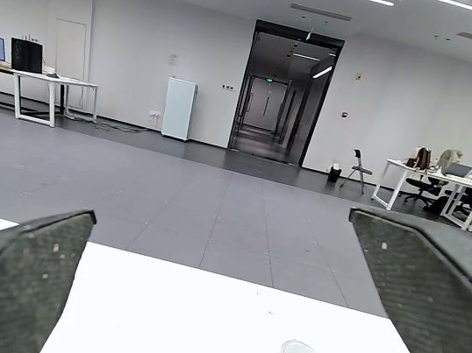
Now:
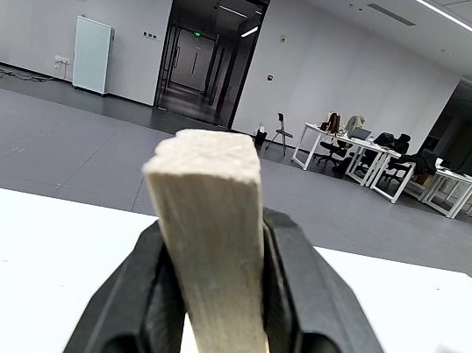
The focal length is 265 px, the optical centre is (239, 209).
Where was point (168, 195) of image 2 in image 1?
moved
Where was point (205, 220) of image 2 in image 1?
moved
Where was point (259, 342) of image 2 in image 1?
out of view
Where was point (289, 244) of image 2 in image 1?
moved
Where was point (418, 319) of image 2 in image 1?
out of view
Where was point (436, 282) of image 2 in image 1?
out of view
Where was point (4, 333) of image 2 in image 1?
out of view
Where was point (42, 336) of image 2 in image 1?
out of view
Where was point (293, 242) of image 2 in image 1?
moved
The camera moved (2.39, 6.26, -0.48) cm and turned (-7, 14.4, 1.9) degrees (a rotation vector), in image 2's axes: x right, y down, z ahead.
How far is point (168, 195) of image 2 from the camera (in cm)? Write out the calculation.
Match in image 1: it moved, so can't triangulate
Estimated depth: about 6.0 cm
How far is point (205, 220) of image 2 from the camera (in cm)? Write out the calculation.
Match in image 1: it moved, so can't triangulate
Estimated depth: about 6.2 cm
